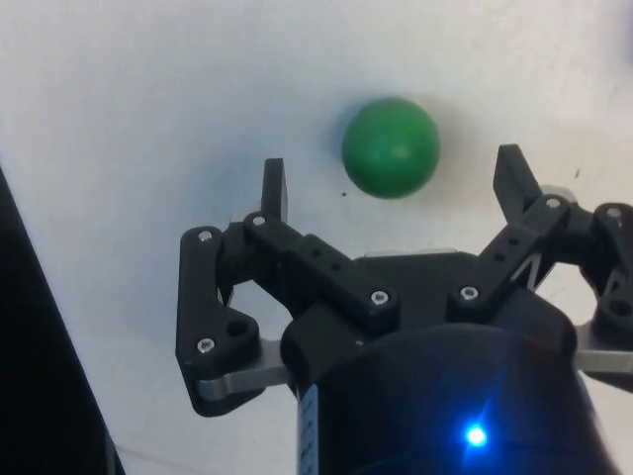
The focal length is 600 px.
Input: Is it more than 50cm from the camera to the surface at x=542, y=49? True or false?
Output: false
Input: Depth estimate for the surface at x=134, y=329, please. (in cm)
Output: around 40.9cm
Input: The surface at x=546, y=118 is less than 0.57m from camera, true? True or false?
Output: true
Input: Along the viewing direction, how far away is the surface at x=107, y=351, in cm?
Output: around 42.9cm
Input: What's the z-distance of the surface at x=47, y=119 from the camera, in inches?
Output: around 11.9in
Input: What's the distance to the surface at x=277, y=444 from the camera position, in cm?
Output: around 49.4cm
